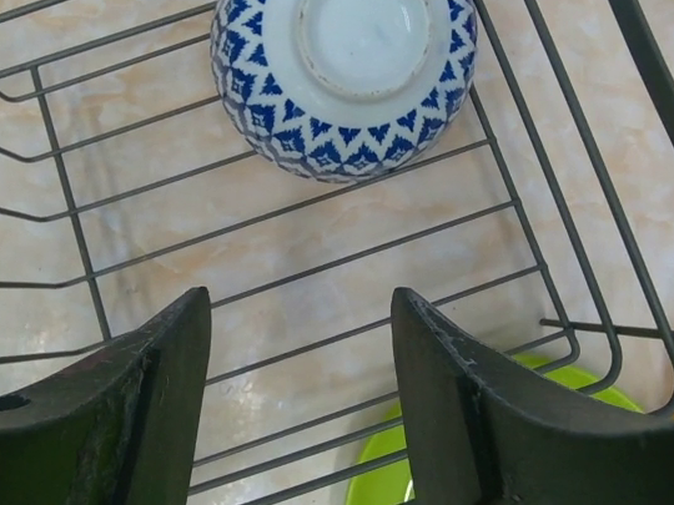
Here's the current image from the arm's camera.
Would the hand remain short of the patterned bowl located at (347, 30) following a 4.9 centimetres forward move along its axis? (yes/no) Yes
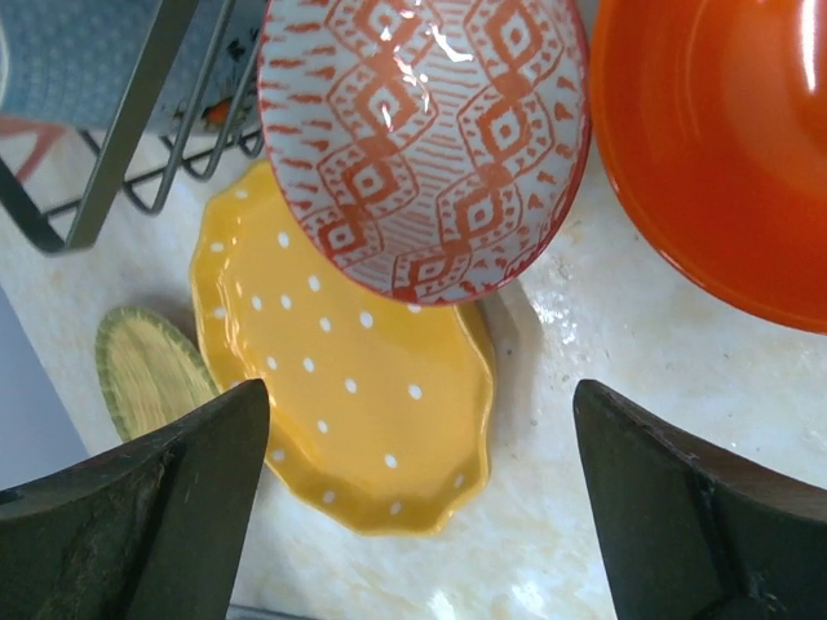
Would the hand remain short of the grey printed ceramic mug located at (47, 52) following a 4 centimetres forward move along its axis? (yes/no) Yes
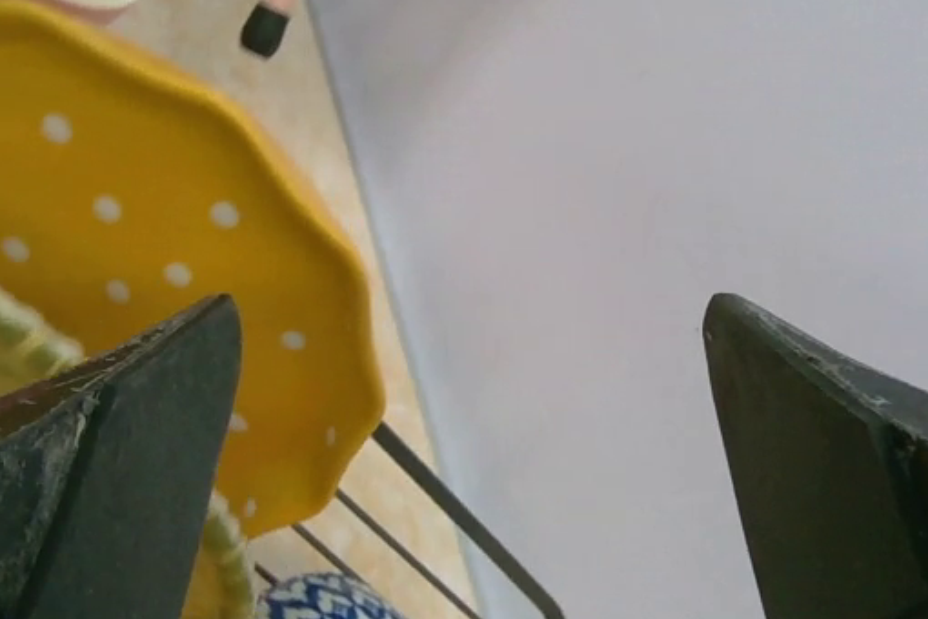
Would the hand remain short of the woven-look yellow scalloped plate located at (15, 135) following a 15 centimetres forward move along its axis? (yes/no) No
